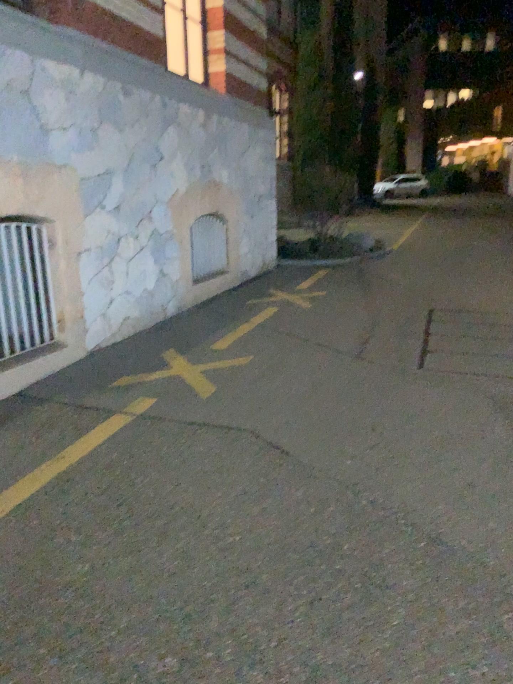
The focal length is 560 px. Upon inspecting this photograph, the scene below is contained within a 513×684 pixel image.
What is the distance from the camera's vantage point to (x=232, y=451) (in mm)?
3211

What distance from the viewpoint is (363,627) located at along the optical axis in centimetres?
195

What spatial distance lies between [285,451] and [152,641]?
145 centimetres

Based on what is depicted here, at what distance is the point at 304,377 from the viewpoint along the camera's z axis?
4.33m

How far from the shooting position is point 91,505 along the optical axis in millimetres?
2668

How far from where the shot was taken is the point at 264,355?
15.6 feet

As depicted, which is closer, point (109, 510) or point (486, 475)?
point (109, 510)

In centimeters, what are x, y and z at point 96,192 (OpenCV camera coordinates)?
(-135, -120, 477)

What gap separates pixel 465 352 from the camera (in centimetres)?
475

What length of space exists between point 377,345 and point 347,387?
3.25 feet

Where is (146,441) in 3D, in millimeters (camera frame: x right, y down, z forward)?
(-641, 629, 3330)

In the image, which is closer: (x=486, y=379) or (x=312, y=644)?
(x=312, y=644)

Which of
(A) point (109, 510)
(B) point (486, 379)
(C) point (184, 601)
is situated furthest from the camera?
(B) point (486, 379)

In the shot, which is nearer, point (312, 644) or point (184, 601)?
point (312, 644)

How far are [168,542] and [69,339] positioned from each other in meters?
2.70

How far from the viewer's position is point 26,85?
12.9ft

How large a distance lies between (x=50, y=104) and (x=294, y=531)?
3536 mm

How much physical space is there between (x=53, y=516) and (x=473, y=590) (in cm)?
181

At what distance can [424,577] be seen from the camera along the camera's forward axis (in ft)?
7.17

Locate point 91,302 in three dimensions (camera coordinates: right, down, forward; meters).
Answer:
(-1.43, -0.28, 4.89)

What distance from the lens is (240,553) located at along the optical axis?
2.34 m

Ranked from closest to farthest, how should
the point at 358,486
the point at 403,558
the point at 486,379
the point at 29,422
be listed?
the point at 403,558
the point at 358,486
the point at 29,422
the point at 486,379

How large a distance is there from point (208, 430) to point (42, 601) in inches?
60.9
